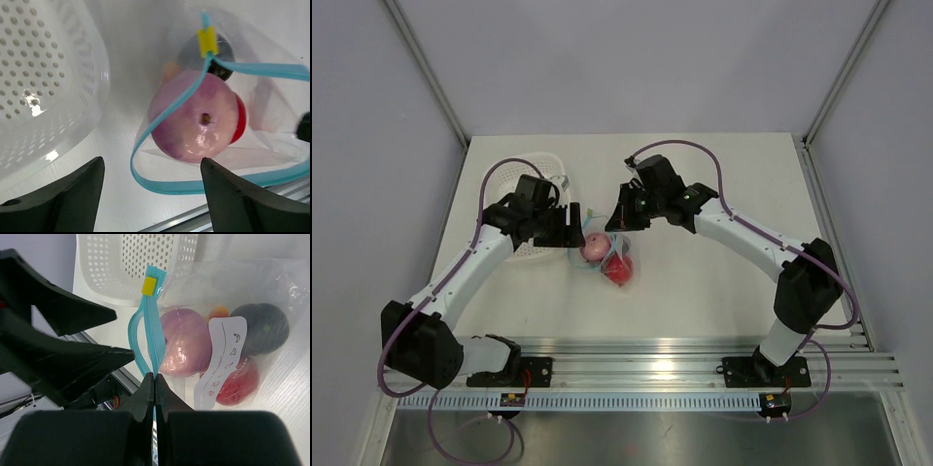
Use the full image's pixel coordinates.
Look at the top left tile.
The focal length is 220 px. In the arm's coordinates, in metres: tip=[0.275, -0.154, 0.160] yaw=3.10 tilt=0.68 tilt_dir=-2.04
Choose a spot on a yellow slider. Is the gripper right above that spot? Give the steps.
Yellow slider: at (207, 41)
Spot straight below the gripper: (119, 122)
Gap right in the picture ≈ 0.021 m
Gap up in the picture ≈ 0.076 m
Picture right, in the arm's axes = (cos(yaw), sin(yaw)) = (cos(3.10), sin(3.10)) = (-0.999, 0.042)
Picture up, in the arm's axes = (-sin(yaw), cos(yaw)) = (-0.042, -0.999)
Move = gap right · picture right + gap up · picture up = 0.021 · (-0.999, 0.042) + 0.076 · (-0.042, -0.999) = (-0.024, -0.075) m
New position = tip + move = (0.275, -0.154) + (-0.024, -0.075) = (0.251, -0.229) m
Distance to move = √((-0.024)² + (-0.075)²) = 0.079 m
Lined up (within 0.02 m)? 0.079 ≥ 0.02, so no
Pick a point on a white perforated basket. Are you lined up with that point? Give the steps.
White perforated basket: at (39, 94)
Spot straight below the gripper: (119, 122)
Gap right in the picture ≈ -0.091 m
Gap up in the picture ≈ 0.037 m
Picture right, in the arm's axes = (cos(yaw), sin(yaw)) = (cos(3.10), sin(3.10)) = (-0.999, 0.042)
Picture up, in the arm's axes = (-sin(yaw), cos(yaw)) = (-0.042, -0.999)
Move = gap right · picture right + gap up · picture up = -0.091 · (-0.999, 0.042) + 0.037 · (-0.042, -0.999) = (0.089, -0.041) m
New position = tip + move = (0.275, -0.154) + (0.089, -0.041) = (0.364, -0.195) m
Distance to move = √(0.089² + (-0.041)²) = 0.098 m
Lined up (within 0.02 m)? 0.098 ≥ 0.02, so no
